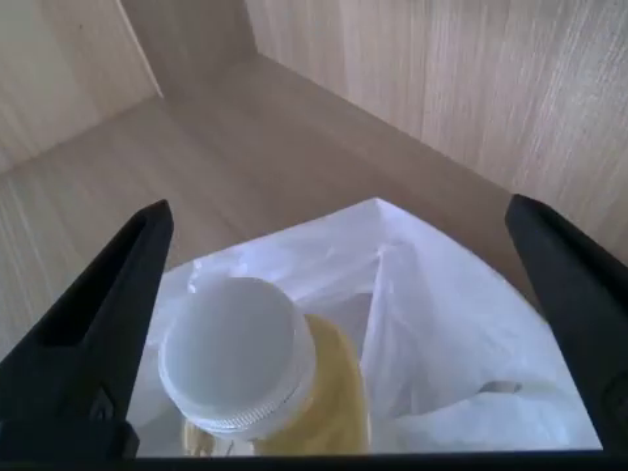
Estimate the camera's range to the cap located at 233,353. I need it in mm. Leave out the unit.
100

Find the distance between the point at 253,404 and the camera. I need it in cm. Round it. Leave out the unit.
10

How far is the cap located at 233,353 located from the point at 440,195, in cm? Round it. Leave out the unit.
31

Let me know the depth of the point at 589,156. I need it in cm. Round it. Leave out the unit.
29

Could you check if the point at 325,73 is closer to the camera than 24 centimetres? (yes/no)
no

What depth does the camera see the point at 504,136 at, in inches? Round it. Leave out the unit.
13

